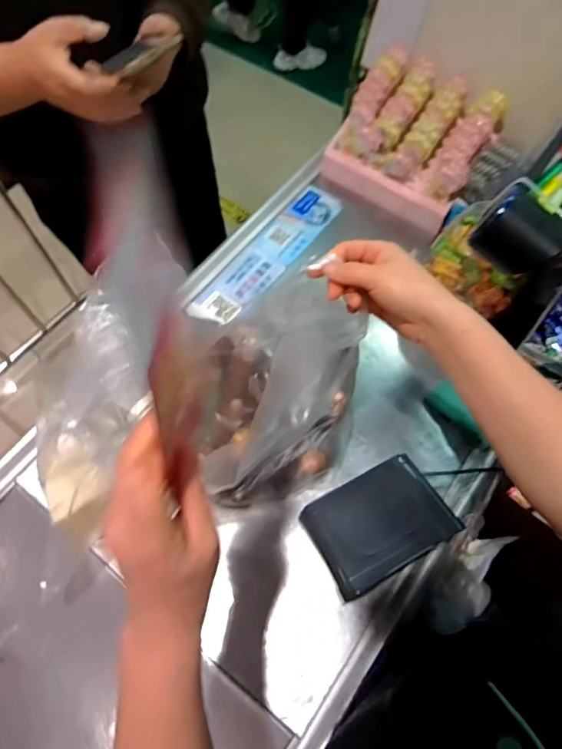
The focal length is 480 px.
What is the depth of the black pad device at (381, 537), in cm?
48.6
